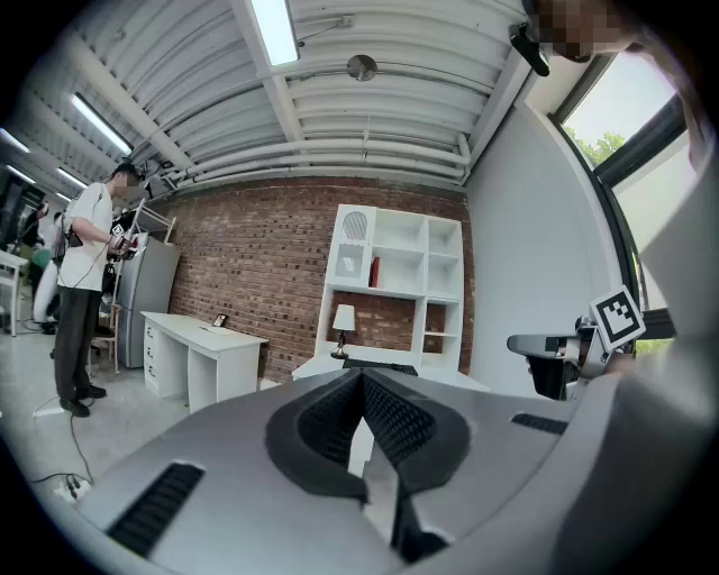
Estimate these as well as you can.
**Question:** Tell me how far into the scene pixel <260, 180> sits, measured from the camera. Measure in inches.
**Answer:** Estimated at 67.6 inches.

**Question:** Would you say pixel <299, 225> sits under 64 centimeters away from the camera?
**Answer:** No

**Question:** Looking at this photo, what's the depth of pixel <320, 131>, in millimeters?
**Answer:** Depth: 1425 millimeters.

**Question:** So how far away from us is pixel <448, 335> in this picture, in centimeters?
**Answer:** I'd estimate 109.3 centimeters.

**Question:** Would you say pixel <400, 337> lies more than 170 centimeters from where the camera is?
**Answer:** No

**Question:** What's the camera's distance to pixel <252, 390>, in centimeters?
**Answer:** Around 115.0 centimeters.

